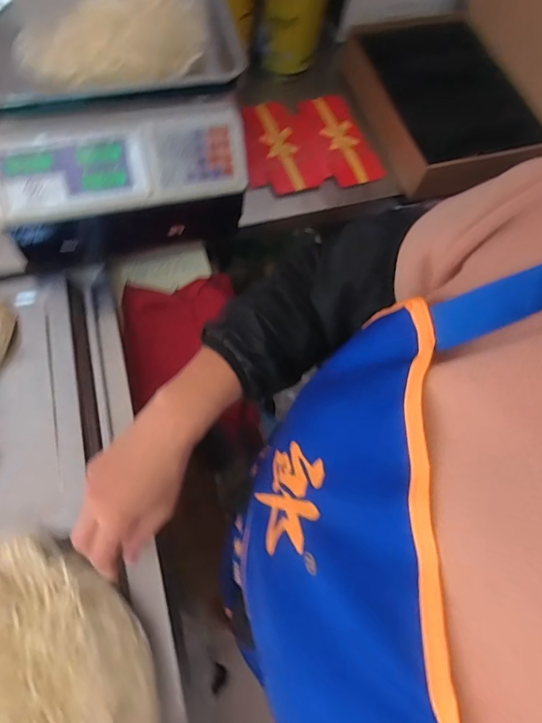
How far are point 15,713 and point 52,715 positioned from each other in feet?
0.10

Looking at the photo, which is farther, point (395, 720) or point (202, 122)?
point (202, 122)

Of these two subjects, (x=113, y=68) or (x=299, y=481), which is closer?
(x=299, y=481)

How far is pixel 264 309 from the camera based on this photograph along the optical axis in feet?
1.31

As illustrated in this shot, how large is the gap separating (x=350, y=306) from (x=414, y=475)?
0.16m

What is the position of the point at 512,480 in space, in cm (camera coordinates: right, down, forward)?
(9.3, 4.5, 18.9)

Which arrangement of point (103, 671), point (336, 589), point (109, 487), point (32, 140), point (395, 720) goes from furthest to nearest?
1. point (32, 140)
2. point (103, 671)
3. point (109, 487)
4. point (336, 589)
5. point (395, 720)

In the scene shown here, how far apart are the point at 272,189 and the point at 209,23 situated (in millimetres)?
287

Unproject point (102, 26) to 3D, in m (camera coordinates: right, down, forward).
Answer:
(-0.190, -0.377, 0.457)

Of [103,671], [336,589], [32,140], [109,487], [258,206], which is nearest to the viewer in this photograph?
[336,589]

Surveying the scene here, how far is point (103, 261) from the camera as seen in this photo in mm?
710

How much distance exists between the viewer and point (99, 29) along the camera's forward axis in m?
0.46

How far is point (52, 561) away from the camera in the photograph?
1.563ft

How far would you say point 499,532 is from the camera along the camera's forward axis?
190 millimetres

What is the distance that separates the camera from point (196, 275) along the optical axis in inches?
31.40

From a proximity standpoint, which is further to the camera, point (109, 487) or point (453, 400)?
point (109, 487)

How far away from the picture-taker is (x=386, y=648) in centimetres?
21.9

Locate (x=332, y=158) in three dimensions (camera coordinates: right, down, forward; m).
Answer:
(0.111, -0.370, 0.789)

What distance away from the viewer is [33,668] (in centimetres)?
43.8

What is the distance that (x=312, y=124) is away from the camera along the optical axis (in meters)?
0.81

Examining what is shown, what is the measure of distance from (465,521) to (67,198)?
1.865 ft

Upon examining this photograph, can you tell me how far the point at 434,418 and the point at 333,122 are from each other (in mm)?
768

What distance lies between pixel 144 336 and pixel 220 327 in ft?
1.30
